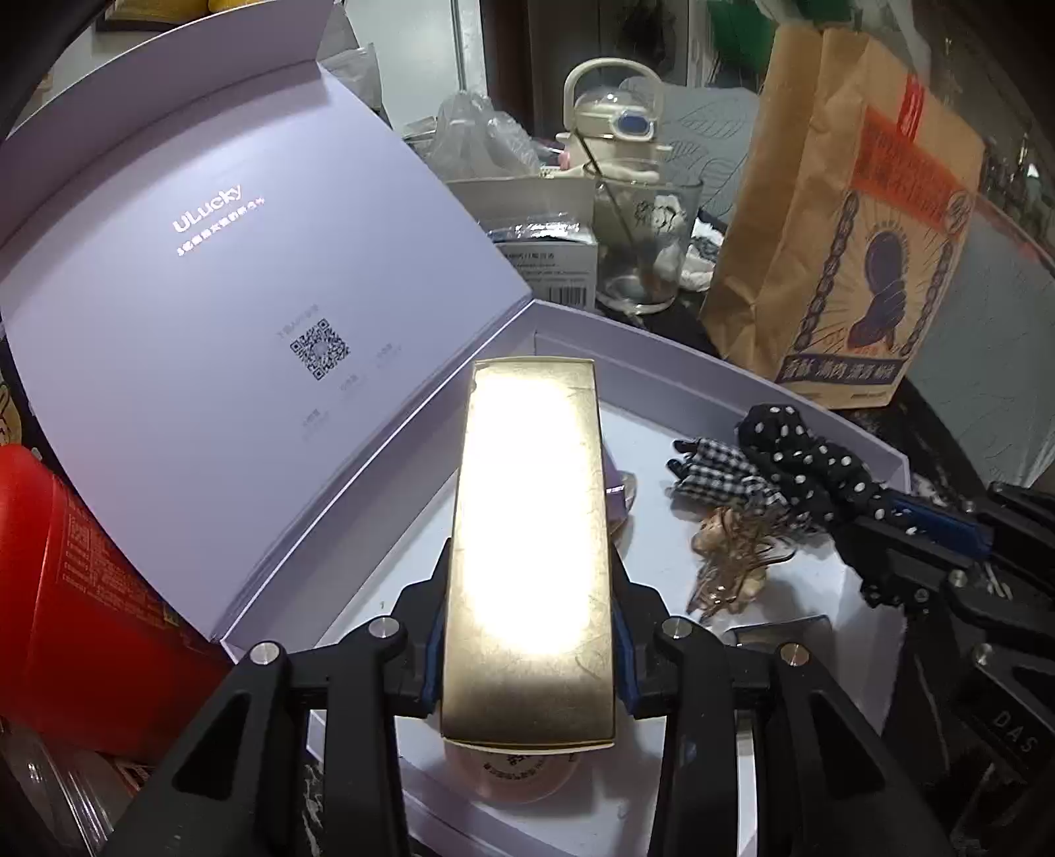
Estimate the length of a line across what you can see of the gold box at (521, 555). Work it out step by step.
Actual size: about 3.4 cm
Edges: (451, 555), (608, 555)
Size in the image = 608 - 451 = 157 px
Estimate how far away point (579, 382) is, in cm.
11.2
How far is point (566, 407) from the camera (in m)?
0.11
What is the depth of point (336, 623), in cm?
15.8
